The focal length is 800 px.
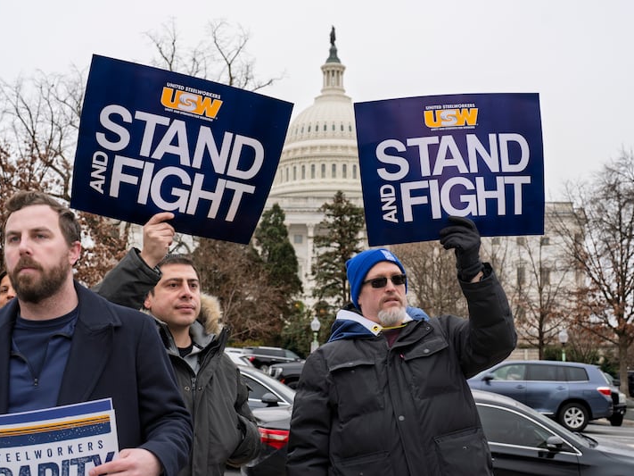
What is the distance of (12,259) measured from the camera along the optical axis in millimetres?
2701

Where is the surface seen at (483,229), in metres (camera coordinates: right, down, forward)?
(0.90, -0.05, 4.33)

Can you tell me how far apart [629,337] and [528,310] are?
321 inches

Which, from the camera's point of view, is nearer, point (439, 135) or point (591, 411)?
point (439, 135)

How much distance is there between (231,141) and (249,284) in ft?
102

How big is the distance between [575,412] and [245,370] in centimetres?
967

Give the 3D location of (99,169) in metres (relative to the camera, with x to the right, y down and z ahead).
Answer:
(-1.16, -0.36, 4.21)

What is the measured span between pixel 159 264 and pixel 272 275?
56.2m

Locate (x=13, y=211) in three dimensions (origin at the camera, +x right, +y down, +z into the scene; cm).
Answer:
(-109, -10, 284)

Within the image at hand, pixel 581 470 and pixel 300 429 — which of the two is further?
pixel 581 470

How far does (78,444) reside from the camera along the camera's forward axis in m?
2.59

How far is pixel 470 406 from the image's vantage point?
364 centimetres

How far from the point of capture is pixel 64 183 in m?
27.5

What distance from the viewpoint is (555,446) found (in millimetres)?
8089

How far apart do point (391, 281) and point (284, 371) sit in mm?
20408

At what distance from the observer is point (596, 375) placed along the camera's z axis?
59.4 ft

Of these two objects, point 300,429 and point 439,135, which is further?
point 439,135

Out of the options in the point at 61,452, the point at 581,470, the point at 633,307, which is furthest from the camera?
the point at 633,307

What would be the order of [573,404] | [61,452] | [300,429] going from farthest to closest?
[573,404]
[300,429]
[61,452]

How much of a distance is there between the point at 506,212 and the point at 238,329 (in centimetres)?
3437

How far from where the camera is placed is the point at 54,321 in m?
2.78

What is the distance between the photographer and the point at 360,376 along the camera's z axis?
364 cm

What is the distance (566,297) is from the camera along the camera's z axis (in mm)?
38359
